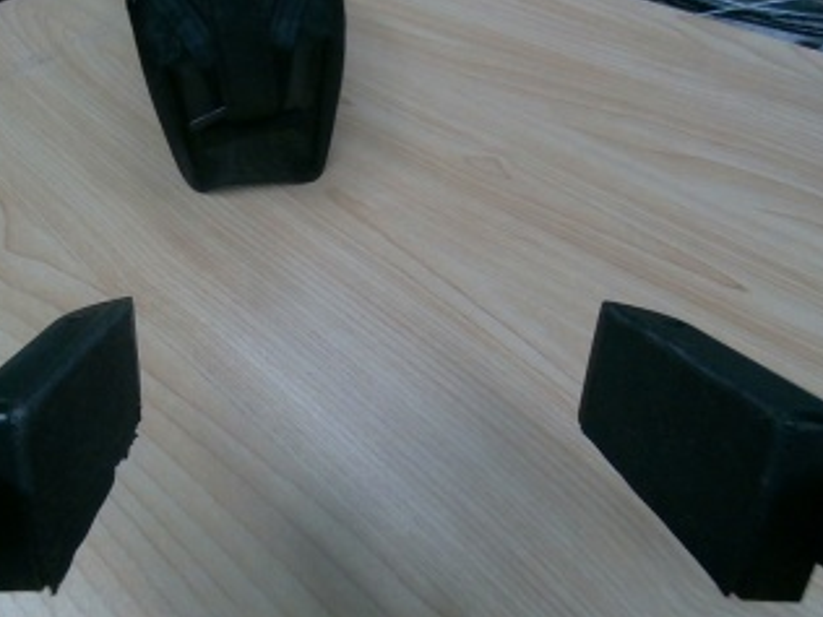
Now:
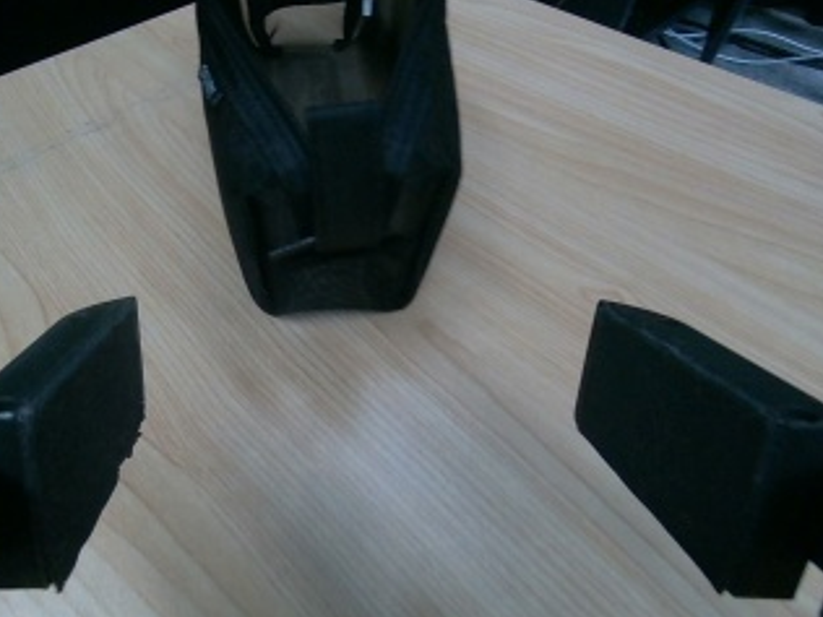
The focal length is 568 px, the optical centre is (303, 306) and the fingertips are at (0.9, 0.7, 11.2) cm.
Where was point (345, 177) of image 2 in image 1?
[242, 46]
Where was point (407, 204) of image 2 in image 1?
[300, 76]
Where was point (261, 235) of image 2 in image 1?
[182, 107]
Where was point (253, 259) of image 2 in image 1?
[179, 134]
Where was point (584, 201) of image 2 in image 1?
[471, 93]
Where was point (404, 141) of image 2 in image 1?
[292, 18]
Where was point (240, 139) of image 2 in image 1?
[157, 26]
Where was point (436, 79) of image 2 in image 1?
out of view
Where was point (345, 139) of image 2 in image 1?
[238, 14]
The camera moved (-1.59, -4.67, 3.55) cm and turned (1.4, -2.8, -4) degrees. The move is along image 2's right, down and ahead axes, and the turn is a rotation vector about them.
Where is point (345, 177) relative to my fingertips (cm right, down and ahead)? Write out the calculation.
In image 1: (242, 46)
Lens distortion: small
Corrected for the turn = (242, 46) rotated by (-1.4, 2.8, 4) degrees = (288, 61)
Disparity in y = 61 - 177 = -116 px
Pixels from centre = 61 - 306 = -245 px
Depth = (focal length * move down - pixels from centre * move ahead) / disparity = (568 * (-4.67) - (-245) * 3.55) / (-116) = (-2652.56 - (-869.75)) / (-116) = -1782.81 / (-116) = 15.4 cm
Right of the camera = (x - centre x) * depth / focal length = (345 - 303) * 15.4 / 568 = 1.1 cm
Down from the camera = (y - centre y) * depth / focal length = (177 - 306) * 15.4 / 568 = -3.5 cm
Offset = (right, down, depth) - fingertips = (1.1, -3.5, 15.4) - (0.9, 0.7, 11.2) = (0.2, -4.2, 4.2) cm
Between the fingers? no
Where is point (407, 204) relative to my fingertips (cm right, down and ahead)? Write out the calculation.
In image 1: (300, 76)
Lens distortion: small
Corrected for the turn = (300, 76) rotated by (-1.4, 2.8, 4) degrees = (343, 93)
Disparity in y = 93 - 204 = -111 px
Pixels from centre = 93 - 306 = -213 px
Depth = (focal length * move down - pixels from centre * move ahead) / disparity = (568 * (-4.67) - (-213) * 3.55) / (-111) = (-2652.56 - (-756.15)) / (-111) = -1896.41 / (-111) = 17.1 cm
Right of the camera = (x - centre x) * depth / focal length = (407 - 303) * 17.1 / 568 = 3.1 cm
Down from the camera = (y - centre y) * depth / focal length = (204 - 306) * 17.1 / 568 = -3.1 cm
Offset = (right, down, depth) - fingertips = (3.1, -3.1, 17.1) - (0.9, 0.7, 11.2) = (2.2, -3.8, 5.9) cm
Between the fingers? no
